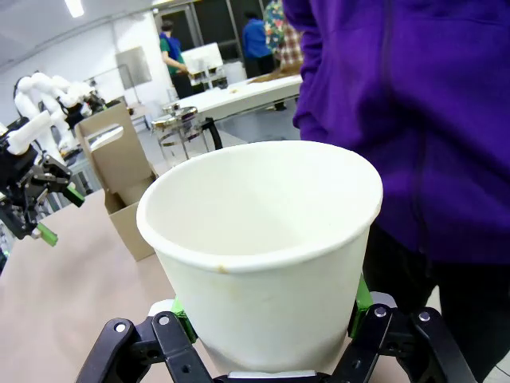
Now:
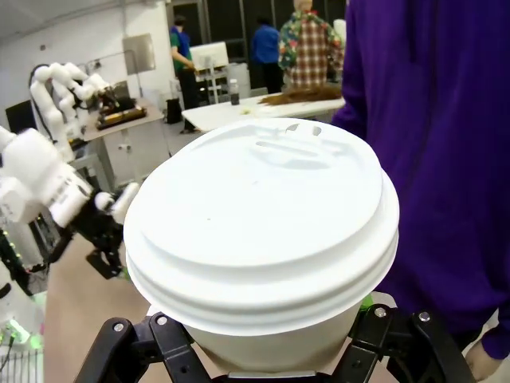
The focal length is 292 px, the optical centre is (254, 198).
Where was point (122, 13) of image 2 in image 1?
[111, 30]
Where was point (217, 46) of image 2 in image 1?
[209, 48]
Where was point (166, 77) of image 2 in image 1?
[163, 87]
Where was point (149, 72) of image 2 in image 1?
[146, 84]
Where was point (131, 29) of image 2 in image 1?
[121, 43]
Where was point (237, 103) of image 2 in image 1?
[226, 86]
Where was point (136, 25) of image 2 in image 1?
[127, 40]
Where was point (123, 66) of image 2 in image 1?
[119, 81]
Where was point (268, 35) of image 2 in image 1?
[258, 29]
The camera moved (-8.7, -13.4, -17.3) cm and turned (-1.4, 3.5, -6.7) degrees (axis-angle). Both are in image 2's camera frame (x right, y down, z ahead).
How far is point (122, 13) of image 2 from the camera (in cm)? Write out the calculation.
Match in image 1: (111, 30)
Lens distortion: too large to triangulate
Depth: about 462.9 cm
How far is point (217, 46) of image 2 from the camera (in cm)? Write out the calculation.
Match in image 1: (209, 48)
Lens distortion: too large to triangulate
Depth: about 456.8 cm
